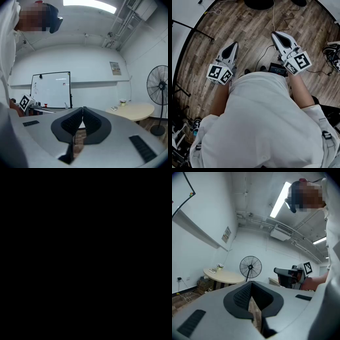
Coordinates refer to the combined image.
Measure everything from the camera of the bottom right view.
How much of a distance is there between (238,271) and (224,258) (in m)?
0.90

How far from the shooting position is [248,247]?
2464 millimetres

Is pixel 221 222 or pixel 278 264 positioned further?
pixel 278 264

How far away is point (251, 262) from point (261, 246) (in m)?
1.22

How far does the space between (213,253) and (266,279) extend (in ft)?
8.32

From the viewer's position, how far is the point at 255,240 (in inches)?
102.46

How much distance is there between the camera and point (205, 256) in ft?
3.26

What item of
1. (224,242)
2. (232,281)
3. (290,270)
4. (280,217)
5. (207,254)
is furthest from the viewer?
(280,217)

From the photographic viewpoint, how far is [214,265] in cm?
134.7

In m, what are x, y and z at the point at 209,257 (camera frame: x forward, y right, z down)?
(1.170, -1.453, 0.048)

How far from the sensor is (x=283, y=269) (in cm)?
20.4

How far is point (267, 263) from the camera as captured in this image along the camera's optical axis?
2482mm

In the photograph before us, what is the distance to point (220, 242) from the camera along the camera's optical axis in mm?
1372

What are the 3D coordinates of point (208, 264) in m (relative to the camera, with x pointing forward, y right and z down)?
(1.166, -1.516, 0.297)

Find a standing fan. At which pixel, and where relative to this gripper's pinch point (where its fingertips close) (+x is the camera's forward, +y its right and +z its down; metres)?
(250, 267), offset (1.613, -0.175, 0.365)

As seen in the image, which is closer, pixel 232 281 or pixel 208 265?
pixel 232 281

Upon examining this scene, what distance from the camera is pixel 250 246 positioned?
2.50 metres

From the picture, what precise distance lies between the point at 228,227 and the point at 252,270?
1.87 meters
